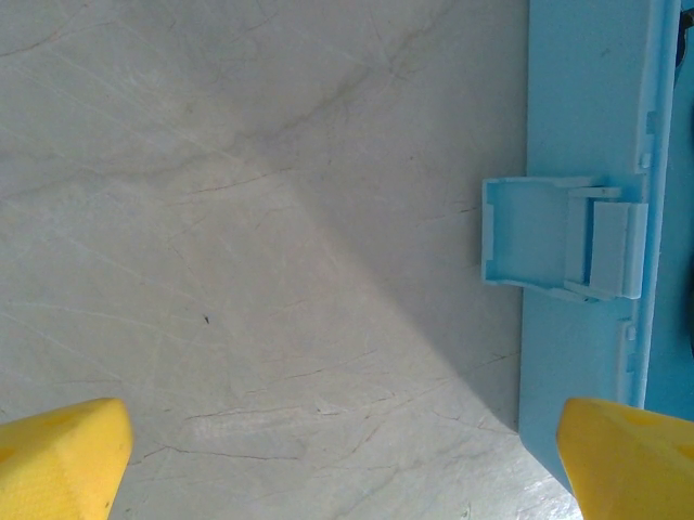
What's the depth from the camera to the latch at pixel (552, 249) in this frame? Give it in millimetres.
171 mm
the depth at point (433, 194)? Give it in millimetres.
194 mm
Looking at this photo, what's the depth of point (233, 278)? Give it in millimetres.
179 mm
